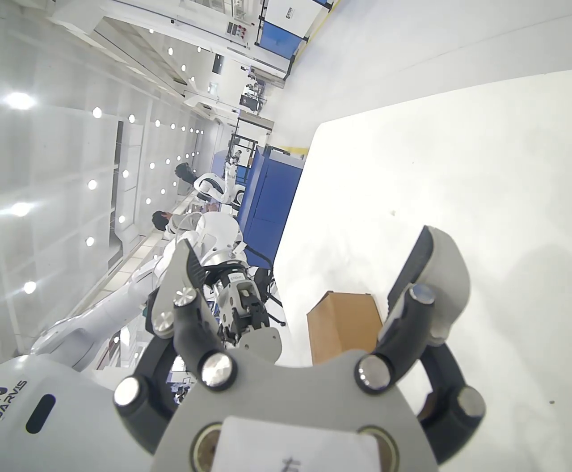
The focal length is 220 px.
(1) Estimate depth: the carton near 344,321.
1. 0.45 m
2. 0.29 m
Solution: 2. 0.29 m
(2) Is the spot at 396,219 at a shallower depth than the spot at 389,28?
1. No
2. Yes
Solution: 2. Yes
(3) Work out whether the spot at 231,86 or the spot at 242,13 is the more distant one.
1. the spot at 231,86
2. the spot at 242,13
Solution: 1. the spot at 231,86
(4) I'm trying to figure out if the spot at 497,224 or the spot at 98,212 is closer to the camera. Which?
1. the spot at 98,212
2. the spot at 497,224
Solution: 2. the spot at 497,224
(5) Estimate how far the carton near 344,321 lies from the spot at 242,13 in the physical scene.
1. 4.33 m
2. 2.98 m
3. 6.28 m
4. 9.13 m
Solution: 3. 6.28 m
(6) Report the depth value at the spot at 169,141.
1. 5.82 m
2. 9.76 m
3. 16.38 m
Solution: 1. 5.82 m
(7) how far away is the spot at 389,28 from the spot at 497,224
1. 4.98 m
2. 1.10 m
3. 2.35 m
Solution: 3. 2.35 m
